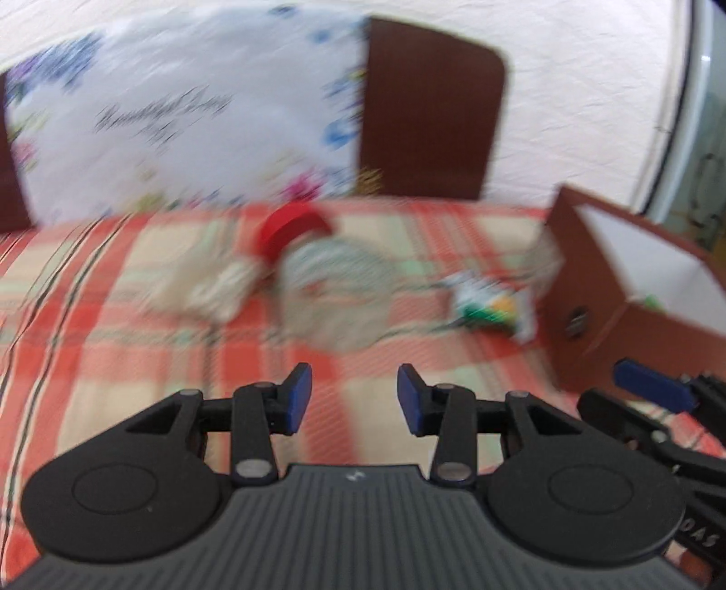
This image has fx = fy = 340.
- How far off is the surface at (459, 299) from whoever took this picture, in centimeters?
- 26 cm
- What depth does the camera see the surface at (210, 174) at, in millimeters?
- 358 mm
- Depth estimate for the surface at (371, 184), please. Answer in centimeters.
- 42 cm
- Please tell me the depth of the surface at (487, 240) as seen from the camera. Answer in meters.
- 0.36 m
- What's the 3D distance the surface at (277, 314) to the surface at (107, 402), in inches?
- 6 in
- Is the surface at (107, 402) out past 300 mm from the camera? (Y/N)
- N
